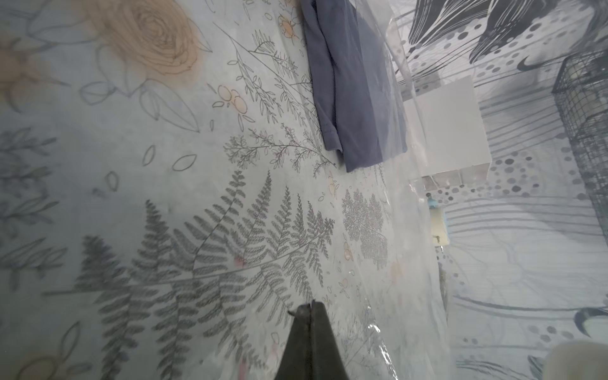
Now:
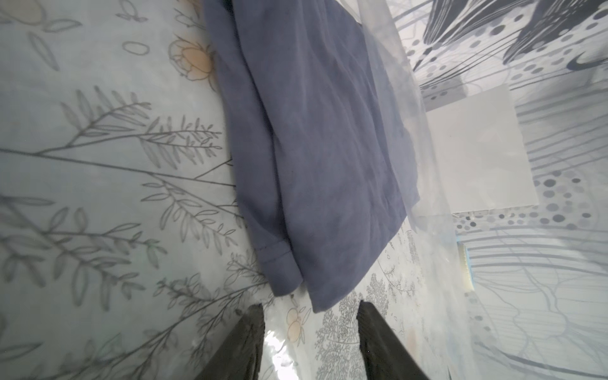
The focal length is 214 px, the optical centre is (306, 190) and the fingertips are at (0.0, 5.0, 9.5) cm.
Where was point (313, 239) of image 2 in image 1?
[349, 128]
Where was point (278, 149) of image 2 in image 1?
[337, 72]
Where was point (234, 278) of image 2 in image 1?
[306, 141]
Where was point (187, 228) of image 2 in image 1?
[289, 106]
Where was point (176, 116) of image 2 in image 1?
[282, 52]
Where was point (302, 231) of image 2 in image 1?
[344, 122]
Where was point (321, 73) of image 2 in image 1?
[354, 44]
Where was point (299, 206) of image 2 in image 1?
[344, 106]
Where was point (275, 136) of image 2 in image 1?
[335, 66]
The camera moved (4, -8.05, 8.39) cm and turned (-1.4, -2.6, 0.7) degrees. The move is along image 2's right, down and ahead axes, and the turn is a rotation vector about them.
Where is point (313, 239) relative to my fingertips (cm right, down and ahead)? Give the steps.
In image 1: (349, 128)
Lens distortion: small, but non-square pixels can throw off triangulation
Estimated depth ≈ 11.7 cm
Right of the camera ≈ 0.4 cm
Down from the camera ≈ 2.5 cm
Offset = (right, down, depth) - fingertips = (0.4, 2.5, 11.7) - (0.0, 5.0, 9.5) = (0.4, -2.5, 2.2) cm
Between the fingers? no
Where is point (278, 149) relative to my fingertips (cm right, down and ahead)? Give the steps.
In image 1: (337, 72)
Lens distortion: small, but non-square pixels can throw off triangulation
Estimated depth ≈ 11.0 cm
Right of the camera = (x - centre x) × depth / focal length = (278 - 306) × 11.0 / 214 = -1.4 cm
Down from the camera = (y - centre y) × depth / focal length = (149 - 190) × 11.0 / 214 = -2.1 cm
Offset = (right, down, depth) - fingertips = (-1.4, -2.1, 11.0) - (0.0, 5.0, 9.5) = (-1.4, -7.1, 1.5) cm
Between the fingers? no
